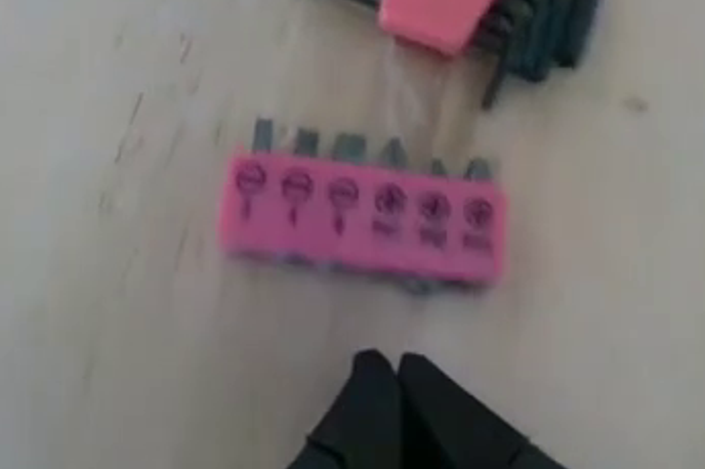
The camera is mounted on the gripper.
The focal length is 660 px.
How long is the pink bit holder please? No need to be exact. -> roughly 49 mm
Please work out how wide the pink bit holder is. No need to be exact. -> roughly 18 mm
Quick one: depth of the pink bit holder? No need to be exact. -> roughly 113 mm
